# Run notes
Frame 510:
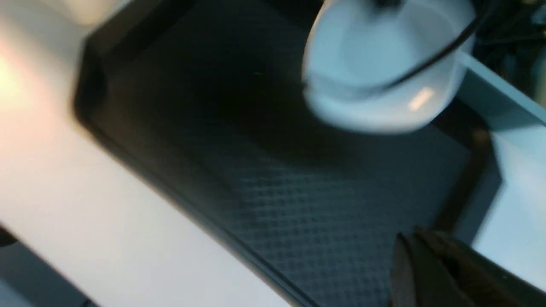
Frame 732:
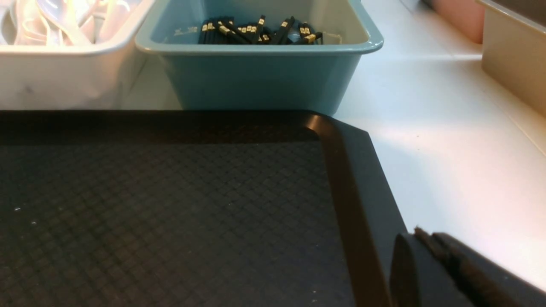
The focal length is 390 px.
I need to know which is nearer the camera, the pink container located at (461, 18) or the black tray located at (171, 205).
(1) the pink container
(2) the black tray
2
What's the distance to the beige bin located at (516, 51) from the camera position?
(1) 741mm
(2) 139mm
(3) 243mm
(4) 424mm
4
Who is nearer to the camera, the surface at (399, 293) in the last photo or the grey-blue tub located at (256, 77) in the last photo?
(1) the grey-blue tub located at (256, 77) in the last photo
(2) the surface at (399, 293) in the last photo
2
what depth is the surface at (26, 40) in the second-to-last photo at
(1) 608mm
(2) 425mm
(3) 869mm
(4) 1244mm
2
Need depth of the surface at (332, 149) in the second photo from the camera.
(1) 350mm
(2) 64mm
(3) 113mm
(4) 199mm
1
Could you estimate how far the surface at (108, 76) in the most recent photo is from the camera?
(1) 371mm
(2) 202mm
1
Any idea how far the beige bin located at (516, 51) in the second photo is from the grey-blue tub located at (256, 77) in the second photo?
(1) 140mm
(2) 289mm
2
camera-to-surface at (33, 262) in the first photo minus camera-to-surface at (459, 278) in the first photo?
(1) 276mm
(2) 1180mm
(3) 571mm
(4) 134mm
1
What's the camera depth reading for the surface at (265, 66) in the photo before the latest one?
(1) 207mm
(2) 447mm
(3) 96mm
2
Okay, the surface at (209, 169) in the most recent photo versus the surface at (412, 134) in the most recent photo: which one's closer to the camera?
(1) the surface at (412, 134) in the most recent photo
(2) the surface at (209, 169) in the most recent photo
2
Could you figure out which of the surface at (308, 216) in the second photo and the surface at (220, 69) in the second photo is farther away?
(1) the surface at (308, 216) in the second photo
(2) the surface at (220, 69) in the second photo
2
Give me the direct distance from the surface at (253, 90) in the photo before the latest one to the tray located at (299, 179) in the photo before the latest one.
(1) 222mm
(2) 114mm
2
